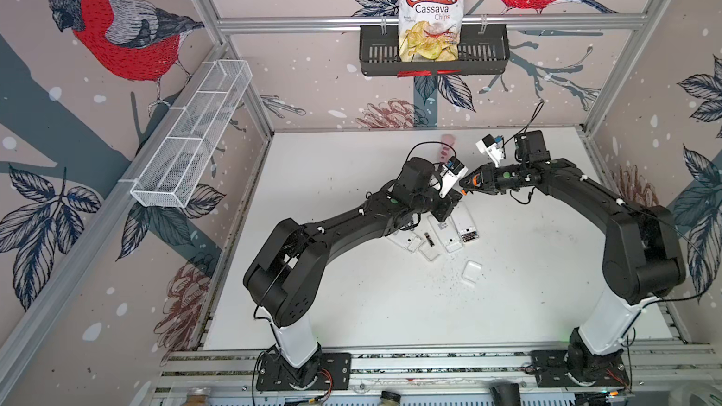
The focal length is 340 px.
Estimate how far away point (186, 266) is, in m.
0.84
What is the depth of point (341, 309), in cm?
84.5
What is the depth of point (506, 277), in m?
0.89
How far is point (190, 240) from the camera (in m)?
0.86
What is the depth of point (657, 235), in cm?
49.5
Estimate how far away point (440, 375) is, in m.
0.75
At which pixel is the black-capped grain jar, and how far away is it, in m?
(503, 392), 0.681 m
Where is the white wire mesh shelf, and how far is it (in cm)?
(170, 173), 72.0 cm
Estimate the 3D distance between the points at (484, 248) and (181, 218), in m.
0.79
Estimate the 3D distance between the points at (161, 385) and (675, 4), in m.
1.54
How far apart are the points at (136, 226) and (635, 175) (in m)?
1.29
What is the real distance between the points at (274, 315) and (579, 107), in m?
1.17
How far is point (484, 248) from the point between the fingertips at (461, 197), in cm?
18.3
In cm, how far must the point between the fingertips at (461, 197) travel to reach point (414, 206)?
18.5
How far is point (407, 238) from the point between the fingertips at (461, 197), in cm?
20.5
